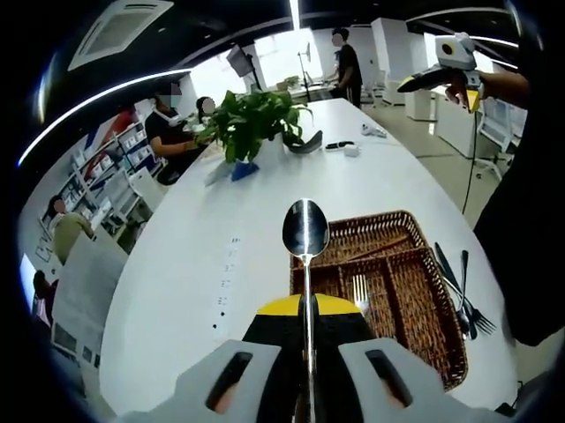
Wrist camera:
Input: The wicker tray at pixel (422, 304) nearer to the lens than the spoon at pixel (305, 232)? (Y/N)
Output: N
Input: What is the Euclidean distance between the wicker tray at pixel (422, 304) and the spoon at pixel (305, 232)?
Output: 26.3 centimetres
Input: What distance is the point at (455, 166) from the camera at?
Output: 153.7 centimetres
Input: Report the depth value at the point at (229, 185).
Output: 69.4 centimetres
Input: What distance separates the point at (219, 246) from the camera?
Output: 46.2 centimetres
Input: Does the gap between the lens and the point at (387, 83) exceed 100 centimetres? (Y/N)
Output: Y
